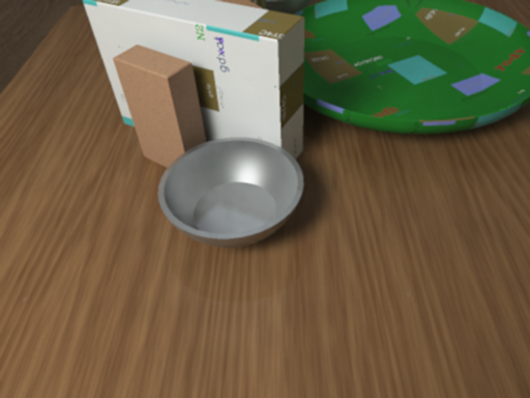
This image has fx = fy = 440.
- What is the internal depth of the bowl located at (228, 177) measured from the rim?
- 3 cm
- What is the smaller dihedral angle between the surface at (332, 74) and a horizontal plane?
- 0 degrees
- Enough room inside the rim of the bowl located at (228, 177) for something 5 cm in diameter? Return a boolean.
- True
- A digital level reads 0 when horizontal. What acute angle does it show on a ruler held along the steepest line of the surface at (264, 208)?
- 0 degrees
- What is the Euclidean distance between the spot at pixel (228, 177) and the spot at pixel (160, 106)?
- 7 cm
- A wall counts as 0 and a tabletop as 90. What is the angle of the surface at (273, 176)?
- 34 degrees
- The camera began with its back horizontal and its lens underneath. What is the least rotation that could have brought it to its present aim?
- 44 degrees
